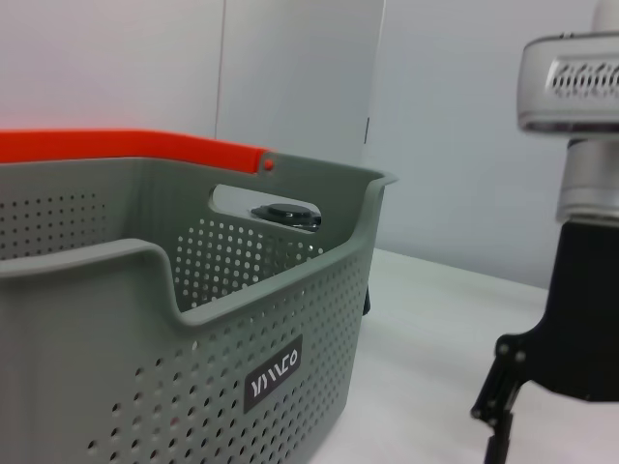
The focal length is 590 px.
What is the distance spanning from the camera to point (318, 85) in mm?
819

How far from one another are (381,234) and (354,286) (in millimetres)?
616

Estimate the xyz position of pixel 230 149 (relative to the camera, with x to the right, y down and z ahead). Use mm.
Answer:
(-64, -76, 518)

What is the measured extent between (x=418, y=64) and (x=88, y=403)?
84.4 centimetres

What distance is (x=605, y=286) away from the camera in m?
0.27

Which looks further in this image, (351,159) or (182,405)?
(351,159)

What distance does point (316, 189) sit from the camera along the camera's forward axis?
48.3cm

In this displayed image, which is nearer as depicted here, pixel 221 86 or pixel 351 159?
pixel 221 86

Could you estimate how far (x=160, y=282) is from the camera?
0.681ft

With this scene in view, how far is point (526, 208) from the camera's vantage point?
905mm

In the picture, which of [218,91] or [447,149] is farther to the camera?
[447,149]

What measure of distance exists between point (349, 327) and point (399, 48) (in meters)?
0.65

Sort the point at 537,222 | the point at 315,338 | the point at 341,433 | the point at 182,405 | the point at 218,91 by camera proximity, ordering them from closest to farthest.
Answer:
the point at 182,405
the point at 315,338
the point at 341,433
the point at 218,91
the point at 537,222

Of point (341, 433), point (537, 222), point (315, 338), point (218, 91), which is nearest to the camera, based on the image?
point (315, 338)

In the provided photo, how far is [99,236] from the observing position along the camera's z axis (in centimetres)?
51.1

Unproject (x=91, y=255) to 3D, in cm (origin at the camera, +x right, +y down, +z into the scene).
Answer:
(-6.4, 0.6, 17.9)

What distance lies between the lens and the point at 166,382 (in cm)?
23.4

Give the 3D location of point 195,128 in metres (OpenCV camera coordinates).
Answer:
(-0.111, -0.112, 0.613)

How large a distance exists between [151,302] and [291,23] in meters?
0.59

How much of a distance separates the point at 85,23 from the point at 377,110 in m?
0.59

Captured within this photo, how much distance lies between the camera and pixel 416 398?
502 millimetres

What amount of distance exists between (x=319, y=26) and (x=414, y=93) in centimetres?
22.9

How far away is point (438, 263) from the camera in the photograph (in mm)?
980
